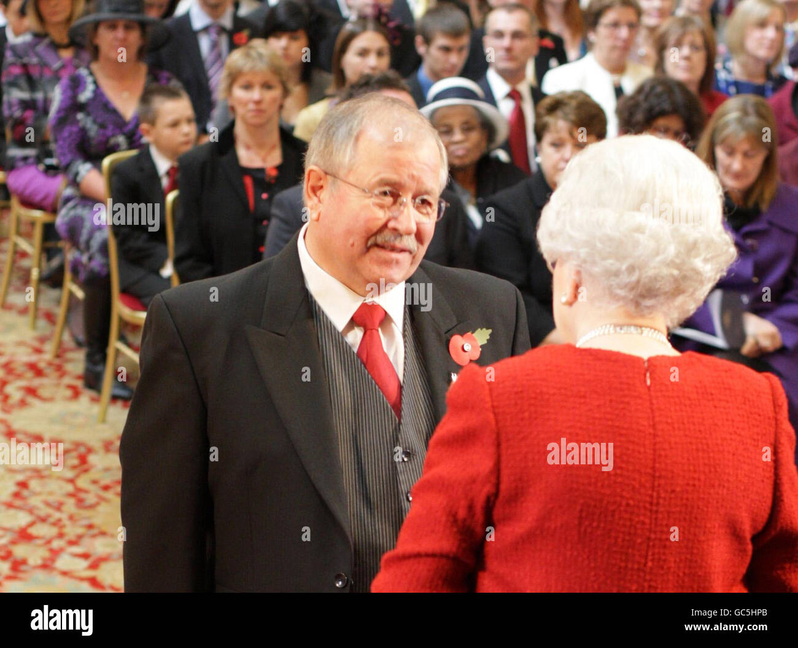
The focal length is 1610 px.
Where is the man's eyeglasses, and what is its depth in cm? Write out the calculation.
Pixel: (398, 202)
Endpoints: (326, 172), (442, 214)
Size in pixels = sqrt((442 - 326)^2 + (214 - 172)^2) = 123 px
Physical size: about 15.6 cm
Depth = focal length * physical size / size in pixels = 1610 * 15.6 / 123 = 204.2 cm
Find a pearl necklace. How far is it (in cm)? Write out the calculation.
Pixel: (624, 330)
Endpoints: (579, 338), (667, 336)
Size in pixels = sqrt((667 - 579)^2 + (338 - 336)^2) = 88 px
Physical size: about 9.5 cm
Depth = focal length * physical size / size in pixels = 1610 * 9.5 / 88 = 173.8 cm
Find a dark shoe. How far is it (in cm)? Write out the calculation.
Pixel: (96, 381)
Endpoints: (84, 370), (132, 397)
Size in pixels = sqrt((132 - 84)^2 + (397 - 370)^2) = 55 px
Physical size: about 15.0 cm
Depth = focal length * physical size / size in pixels = 1610 * 15.0 / 55 = 439.1 cm
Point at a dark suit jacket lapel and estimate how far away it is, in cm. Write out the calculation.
Pixel: (288, 374)
Endpoints: (276, 257), (350, 539)
Size in pixels = sqrt((350 - 276)^2 + (539 - 257)^2) = 292 px
Physical size: about 36.7 cm
Depth = focal length * physical size / size in pixels = 1610 * 36.7 / 292 = 202.4 cm
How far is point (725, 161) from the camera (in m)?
3.710
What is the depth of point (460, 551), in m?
1.720
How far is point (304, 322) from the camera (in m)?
2.067
